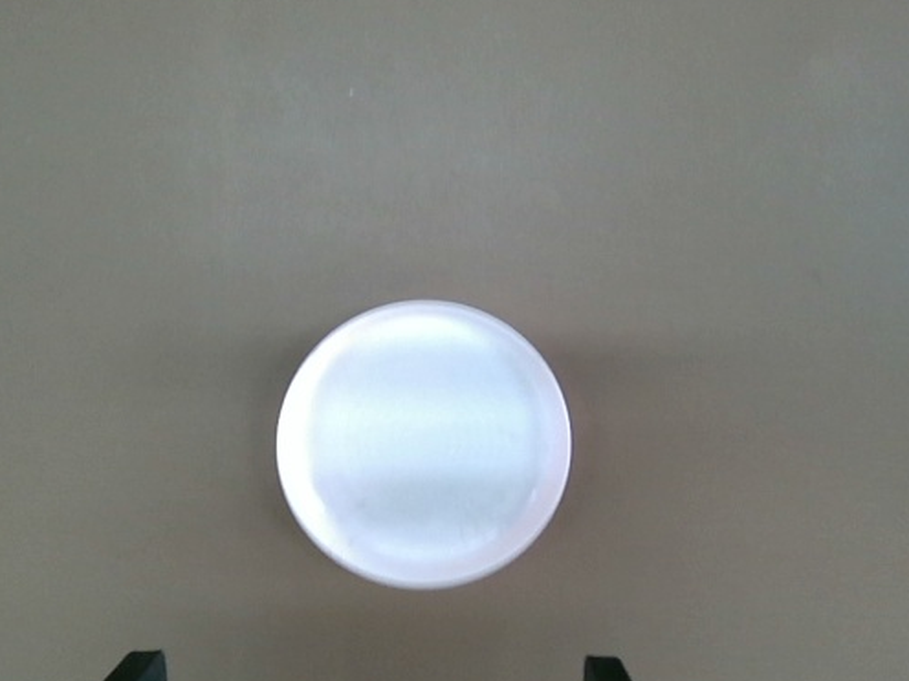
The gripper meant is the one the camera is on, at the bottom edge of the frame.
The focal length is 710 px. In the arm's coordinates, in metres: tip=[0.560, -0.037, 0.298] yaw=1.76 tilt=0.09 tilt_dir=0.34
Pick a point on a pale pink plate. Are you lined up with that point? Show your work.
Pale pink plate: pixel (424, 442)
Where the gripper would land: (399, 413)
Gap right in the image ≈ 0.016 m
Gap up in the image ≈ -0.019 m
Image right, in the arm's axes = (cos(yaw), sin(yaw)) = (cos(1.76), sin(1.76)) = (-0.188, 0.982)
Image up, in the arm's axes = (-sin(yaw), cos(yaw)) = (-0.982, -0.188)
Move = gap right · image right + gap up · image up = 0.016 · (-0.188, 0.982) + (-0.019) · (-0.982, -0.188) = (0.016, 0.019) m
Goal = tip + move = (0.560, -0.037) + (0.016, 0.019) = (0.576, -0.018) m
Length of the move = √(0.016² + 0.019²) = 0.025 m
Lined up (within 0.02 m)? 0.025 ≥ 0.02, so no
